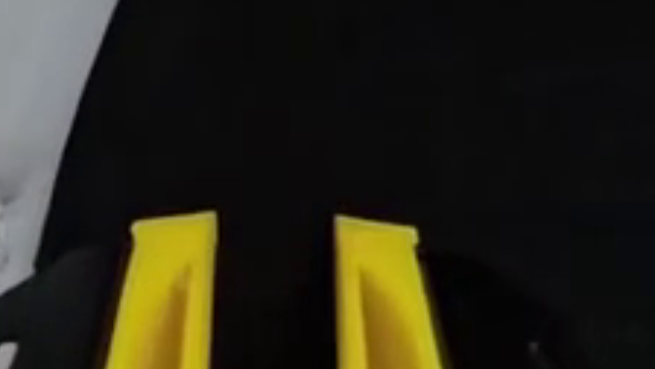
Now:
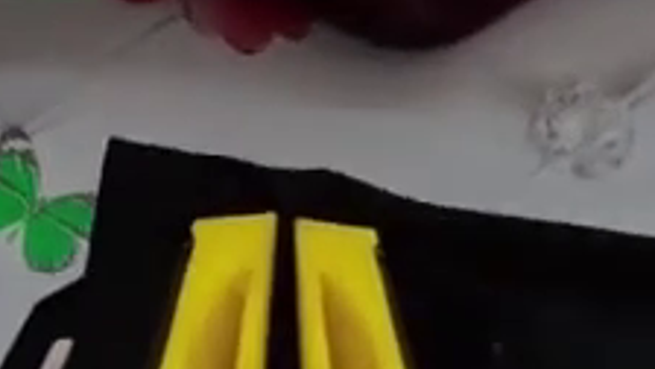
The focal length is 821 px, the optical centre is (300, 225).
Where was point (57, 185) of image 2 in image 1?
out of view
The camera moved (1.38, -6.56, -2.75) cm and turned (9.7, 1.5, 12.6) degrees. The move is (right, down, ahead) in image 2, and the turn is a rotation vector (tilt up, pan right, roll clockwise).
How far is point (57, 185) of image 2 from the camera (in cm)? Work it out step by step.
Same point in image 1: out of view, so can't triangulate
Depth by eye ≈ 24.3 cm
